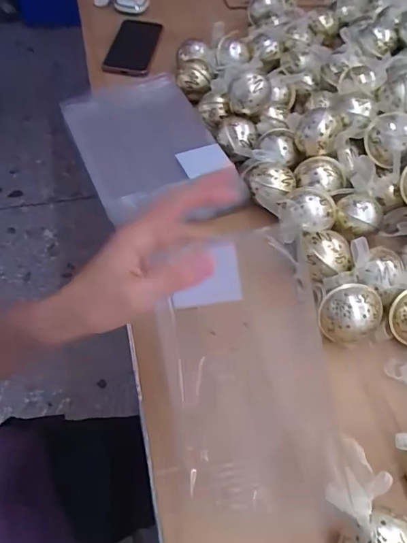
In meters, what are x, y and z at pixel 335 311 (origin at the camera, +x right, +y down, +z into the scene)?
(0.123, 0.038, 0.404)

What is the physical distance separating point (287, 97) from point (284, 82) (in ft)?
0.069

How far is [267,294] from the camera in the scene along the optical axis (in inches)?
17.75

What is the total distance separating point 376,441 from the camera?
0.374 m

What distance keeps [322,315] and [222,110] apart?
0.302 m

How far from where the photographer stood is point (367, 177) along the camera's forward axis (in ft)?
1.584

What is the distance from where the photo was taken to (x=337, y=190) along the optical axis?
19.53 inches

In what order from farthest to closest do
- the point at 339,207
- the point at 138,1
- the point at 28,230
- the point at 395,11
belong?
the point at 28,230 → the point at 138,1 → the point at 395,11 → the point at 339,207

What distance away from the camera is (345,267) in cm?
43.6

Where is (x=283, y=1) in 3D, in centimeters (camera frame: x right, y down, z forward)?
(14.0, -47.4, 75.8)

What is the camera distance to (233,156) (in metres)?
0.536

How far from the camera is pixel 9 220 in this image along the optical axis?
4.954ft

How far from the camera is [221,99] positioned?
1.818 feet

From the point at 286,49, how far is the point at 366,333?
494mm

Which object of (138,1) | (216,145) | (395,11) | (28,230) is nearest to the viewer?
(216,145)

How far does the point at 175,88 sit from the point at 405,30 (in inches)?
12.94

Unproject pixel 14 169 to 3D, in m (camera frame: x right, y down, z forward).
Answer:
(-0.709, -0.382, 1.620)

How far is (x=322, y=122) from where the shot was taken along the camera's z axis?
481mm

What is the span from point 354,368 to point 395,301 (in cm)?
7.6

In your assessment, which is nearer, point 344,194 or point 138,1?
point 344,194

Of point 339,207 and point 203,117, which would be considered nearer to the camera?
point 339,207

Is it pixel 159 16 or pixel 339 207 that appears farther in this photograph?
pixel 159 16

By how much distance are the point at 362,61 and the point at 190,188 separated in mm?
270
